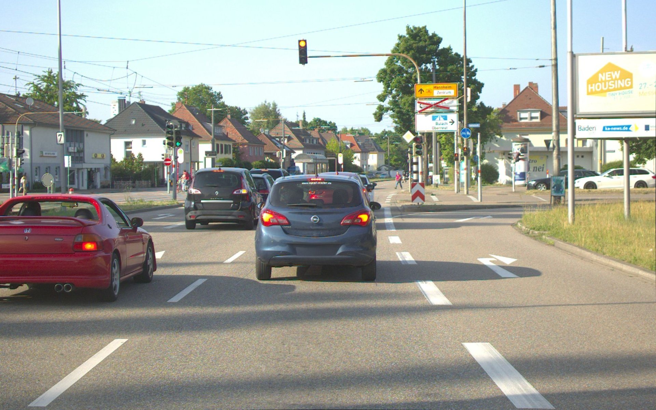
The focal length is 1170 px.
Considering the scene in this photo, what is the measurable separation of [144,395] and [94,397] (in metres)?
0.34

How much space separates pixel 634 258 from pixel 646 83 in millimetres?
10373

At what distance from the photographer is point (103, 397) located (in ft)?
26.0

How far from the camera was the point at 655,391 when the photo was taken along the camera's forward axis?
27.5ft

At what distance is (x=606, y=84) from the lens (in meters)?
29.0

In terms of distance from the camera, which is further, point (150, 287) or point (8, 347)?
point (150, 287)

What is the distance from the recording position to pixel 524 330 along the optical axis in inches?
450

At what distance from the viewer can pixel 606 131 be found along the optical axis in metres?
29.0

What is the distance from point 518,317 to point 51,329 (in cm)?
485

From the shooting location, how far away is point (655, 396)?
8137 millimetres

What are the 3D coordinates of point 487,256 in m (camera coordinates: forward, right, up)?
(21.68, 2.99, -1.02)

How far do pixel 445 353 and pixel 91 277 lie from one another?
4348 mm

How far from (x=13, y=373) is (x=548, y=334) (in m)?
5.09

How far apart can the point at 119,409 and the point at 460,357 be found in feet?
11.1

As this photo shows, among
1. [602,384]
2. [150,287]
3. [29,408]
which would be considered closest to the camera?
[29,408]

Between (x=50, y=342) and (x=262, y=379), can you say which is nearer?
(x=262, y=379)

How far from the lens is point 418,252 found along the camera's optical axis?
73.6 feet

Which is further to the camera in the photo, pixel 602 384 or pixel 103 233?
pixel 103 233

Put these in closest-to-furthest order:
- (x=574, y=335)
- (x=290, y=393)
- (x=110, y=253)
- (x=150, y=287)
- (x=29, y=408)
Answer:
(x=29, y=408) → (x=290, y=393) → (x=574, y=335) → (x=110, y=253) → (x=150, y=287)

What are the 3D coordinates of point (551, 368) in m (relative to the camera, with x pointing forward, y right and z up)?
(9.20, 1.78, -1.31)

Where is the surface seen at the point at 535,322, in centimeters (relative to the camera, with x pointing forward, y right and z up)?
(1208, 216, -125)

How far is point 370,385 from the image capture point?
841cm

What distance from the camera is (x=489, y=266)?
19236 mm
